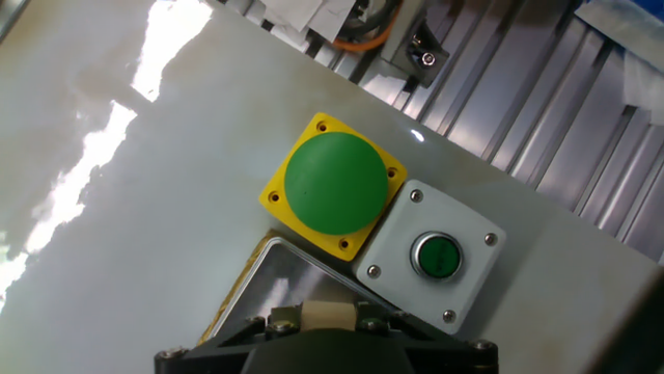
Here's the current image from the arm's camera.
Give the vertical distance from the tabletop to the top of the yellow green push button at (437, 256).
Around 8.3cm.
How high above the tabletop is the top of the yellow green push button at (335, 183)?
Around 8.6cm.
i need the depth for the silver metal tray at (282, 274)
Around 27.7cm.
